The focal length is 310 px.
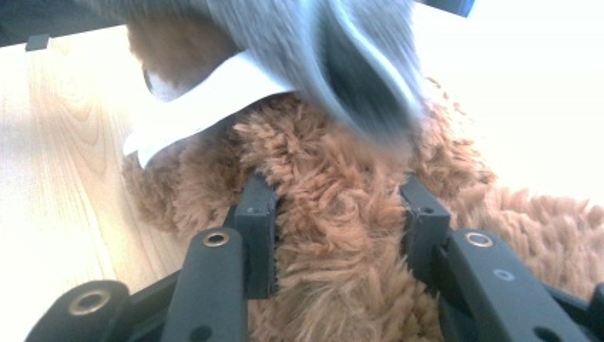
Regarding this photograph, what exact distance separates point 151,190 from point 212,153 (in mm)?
45

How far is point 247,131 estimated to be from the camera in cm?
9.2

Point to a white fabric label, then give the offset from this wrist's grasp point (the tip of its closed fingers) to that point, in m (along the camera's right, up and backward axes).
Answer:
[205, 100], offset (-0.037, 0.027, 0.021)

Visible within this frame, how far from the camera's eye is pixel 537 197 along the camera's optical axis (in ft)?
0.304

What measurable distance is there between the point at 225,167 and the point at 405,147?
0.185 feet

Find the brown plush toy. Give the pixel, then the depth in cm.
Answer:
(335,185), 8.5 cm

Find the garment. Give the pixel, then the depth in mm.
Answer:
(335, 49), 85 mm

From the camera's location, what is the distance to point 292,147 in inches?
3.47

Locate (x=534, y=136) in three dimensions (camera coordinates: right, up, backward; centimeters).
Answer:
(19.1, 2.8, -25.2)

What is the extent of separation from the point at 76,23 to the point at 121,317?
1.644 ft

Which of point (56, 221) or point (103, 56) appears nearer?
point (56, 221)

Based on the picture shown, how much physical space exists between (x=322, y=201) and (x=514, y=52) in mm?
409

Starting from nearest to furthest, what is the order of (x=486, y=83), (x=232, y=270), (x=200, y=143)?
(x=232, y=270)
(x=200, y=143)
(x=486, y=83)

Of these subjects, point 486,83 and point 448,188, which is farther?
point 486,83

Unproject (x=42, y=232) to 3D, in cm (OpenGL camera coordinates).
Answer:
(-15.4, -3.7, -18.3)

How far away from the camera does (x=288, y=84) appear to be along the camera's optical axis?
8.7 cm

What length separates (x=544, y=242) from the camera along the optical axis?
0.087 metres

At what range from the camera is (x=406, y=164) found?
0.093 m

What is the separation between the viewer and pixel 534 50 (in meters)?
0.371

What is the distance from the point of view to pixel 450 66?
0.339 m
